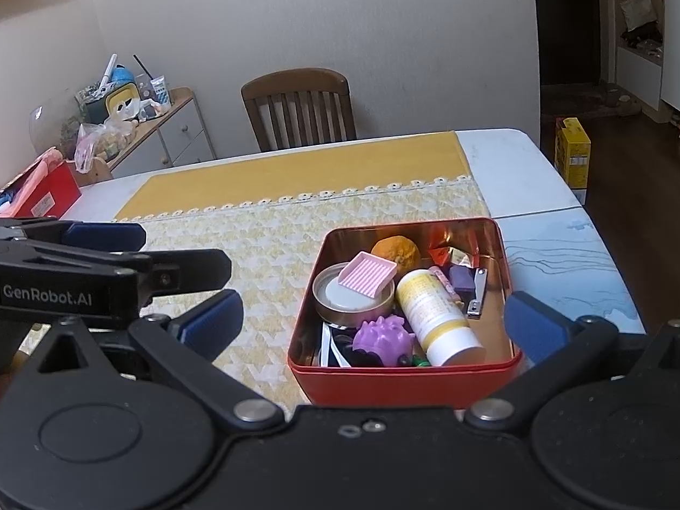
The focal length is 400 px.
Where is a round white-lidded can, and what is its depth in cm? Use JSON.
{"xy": [448, 340], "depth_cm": 30.0}
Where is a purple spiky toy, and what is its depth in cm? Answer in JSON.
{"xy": [382, 337], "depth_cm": 31.0}
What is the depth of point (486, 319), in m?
0.366
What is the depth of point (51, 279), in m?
0.099
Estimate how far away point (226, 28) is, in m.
1.280
